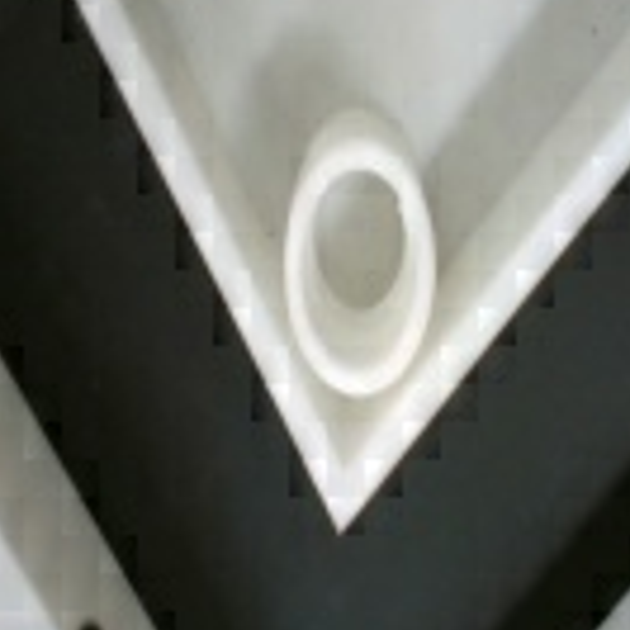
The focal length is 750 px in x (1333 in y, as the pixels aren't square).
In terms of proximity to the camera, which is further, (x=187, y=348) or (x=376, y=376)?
(x=187, y=348)

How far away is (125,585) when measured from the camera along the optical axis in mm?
204

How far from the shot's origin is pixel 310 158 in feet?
0.562

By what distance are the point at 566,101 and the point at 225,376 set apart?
3.76 inches

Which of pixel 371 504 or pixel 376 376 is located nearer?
pixel 376 376

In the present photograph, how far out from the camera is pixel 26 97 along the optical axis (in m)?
0.186

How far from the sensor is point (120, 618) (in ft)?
0.650

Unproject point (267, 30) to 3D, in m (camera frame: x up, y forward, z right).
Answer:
(0.039, 0.181, -0.011)

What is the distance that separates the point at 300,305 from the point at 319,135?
24 millimetres

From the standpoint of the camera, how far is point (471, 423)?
19.8 cm

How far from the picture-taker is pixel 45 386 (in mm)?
199

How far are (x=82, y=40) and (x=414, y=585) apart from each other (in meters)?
0.117

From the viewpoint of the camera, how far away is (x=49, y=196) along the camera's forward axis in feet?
0.623

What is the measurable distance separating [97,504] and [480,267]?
0.107 metres

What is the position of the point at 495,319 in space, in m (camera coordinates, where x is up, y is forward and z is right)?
(-0.001, 0.166, 0.041)

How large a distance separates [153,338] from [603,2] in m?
0.122

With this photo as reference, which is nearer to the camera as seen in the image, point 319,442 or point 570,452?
point 319,442

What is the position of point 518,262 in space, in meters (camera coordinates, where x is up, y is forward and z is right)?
(0.007, 0.164, 0.046)

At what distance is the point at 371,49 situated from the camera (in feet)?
0.594

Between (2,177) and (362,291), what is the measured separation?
0.089m

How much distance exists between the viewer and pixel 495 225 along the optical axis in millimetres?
183
